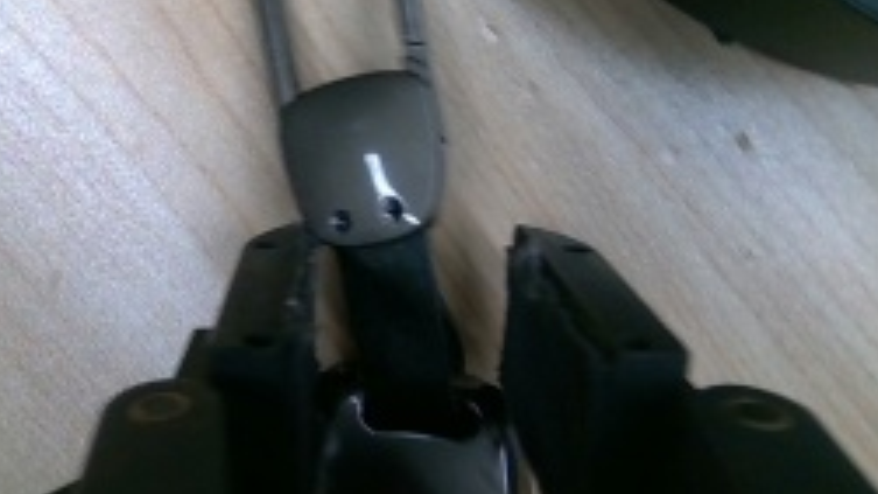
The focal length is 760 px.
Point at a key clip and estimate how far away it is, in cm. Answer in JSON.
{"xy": [362, 124], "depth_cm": 9.3}
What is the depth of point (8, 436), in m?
0.12
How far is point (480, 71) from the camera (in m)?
0.11
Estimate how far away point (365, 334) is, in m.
0.09
